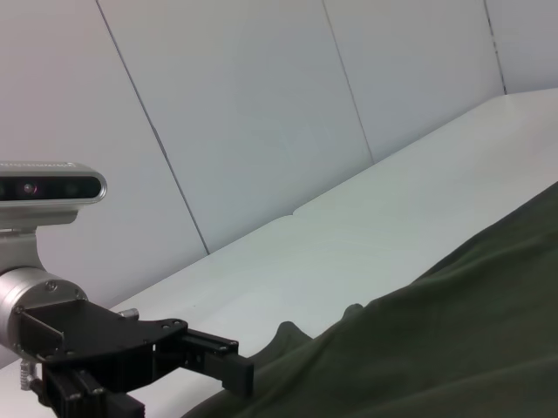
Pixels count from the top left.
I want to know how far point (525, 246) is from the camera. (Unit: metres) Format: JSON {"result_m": 0.531}
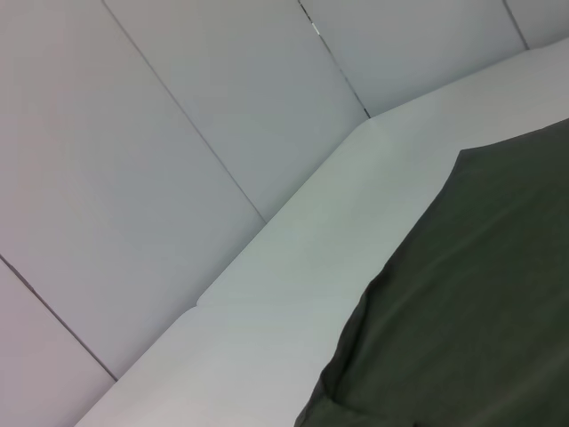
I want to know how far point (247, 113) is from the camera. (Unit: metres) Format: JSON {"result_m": 1.041}
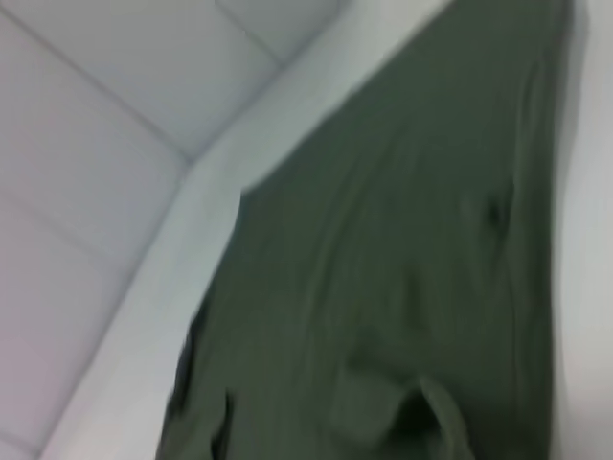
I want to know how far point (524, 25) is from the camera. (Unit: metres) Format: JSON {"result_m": 0.487}
